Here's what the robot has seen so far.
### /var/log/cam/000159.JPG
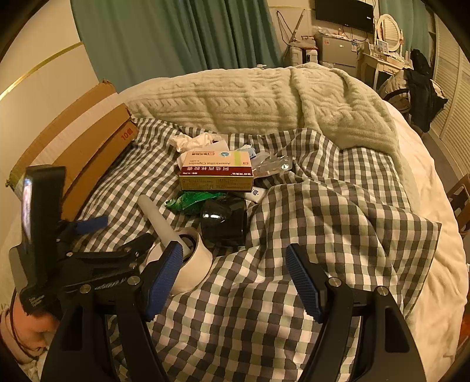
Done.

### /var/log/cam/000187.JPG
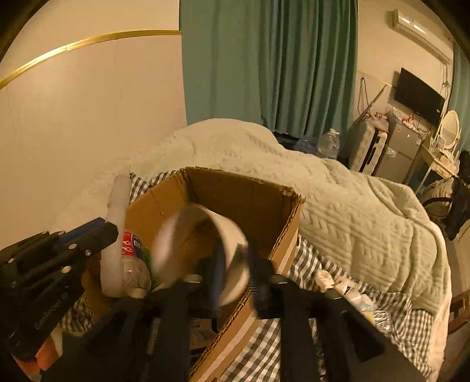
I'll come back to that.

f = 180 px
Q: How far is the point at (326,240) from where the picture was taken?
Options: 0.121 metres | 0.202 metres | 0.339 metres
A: 0.339 metres
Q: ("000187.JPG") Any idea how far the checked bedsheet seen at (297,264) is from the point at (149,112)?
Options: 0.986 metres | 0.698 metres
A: 0.698 metres
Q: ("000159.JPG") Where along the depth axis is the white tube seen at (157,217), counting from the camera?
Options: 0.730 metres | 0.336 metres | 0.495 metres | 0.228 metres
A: 0.228 metres
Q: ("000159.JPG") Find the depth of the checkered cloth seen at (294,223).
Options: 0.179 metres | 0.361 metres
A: 0.179 metres
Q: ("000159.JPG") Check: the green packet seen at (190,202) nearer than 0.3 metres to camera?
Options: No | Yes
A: Yes
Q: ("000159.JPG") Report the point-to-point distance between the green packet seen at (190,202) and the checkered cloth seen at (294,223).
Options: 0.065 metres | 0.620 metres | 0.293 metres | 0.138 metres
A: 0.138 metres
